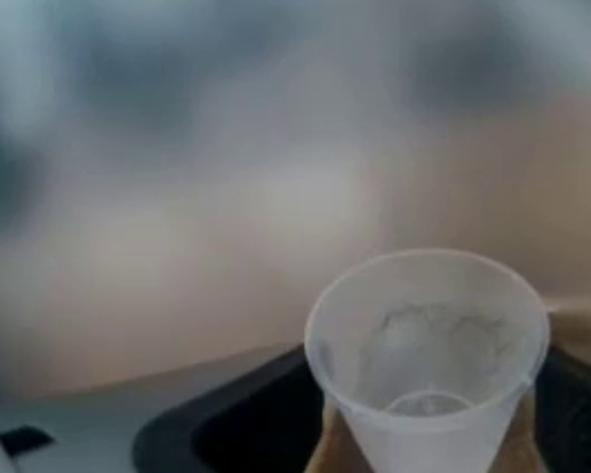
Operator: From the camera, how far is the surface at (287, 297) (millimeters)? Number only.
Robot: 248
Operator: From the camera, how far is the surface at (240, 218) (millimeters)? Number only.
Robot: 301
Operator: From the camera, how far is the surface at (211, 310) (millimeters)? Number only.
Robot: 273
Operator: From the camera, how far is the surface at (350, 189) (millimeters)? Number only.
Robot: 257
Operator: From the camera, how far is the surface at (135, 314) (millimeters)? Number only.
Robot: 310
Operator: From the camera, how far is the surface at (151, 364) (millimeters)? Number only.
Robot: 275
Operator: How far does the surface at (137, 355) lie from the point of view of this shot (millimeters)? Number only.
Robot: 286
